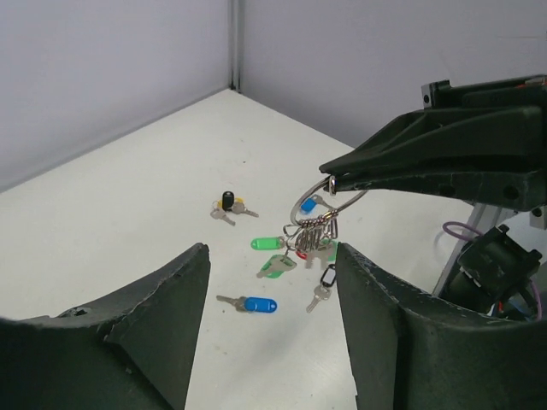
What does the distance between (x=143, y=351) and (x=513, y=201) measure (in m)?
0.18

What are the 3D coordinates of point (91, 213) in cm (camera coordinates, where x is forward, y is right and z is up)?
(59.4, -32.6, -1.0)

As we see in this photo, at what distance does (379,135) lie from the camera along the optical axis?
24.0 cm

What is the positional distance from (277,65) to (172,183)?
448 mm

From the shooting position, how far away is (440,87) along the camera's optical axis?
0.23m

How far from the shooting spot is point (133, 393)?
0.07 metres

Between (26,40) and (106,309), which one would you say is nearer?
(106,309)

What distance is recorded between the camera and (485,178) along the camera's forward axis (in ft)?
0.59

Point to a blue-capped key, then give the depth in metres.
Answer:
[257,303], 0.493 metres

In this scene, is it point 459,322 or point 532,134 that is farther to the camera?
point 532,134

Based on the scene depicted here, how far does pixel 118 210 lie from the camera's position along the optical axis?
0.60 m

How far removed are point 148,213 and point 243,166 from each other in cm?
22.1

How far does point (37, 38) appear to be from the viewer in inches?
22.10

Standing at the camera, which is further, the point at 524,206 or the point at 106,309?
the point at 524,206

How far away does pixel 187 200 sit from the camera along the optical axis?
63.8 cm

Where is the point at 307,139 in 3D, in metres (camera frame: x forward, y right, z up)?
(0.812, 0.081, 0.166)

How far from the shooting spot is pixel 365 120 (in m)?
0.80

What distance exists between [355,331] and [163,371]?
0.06 metres

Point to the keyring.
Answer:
(329,202)
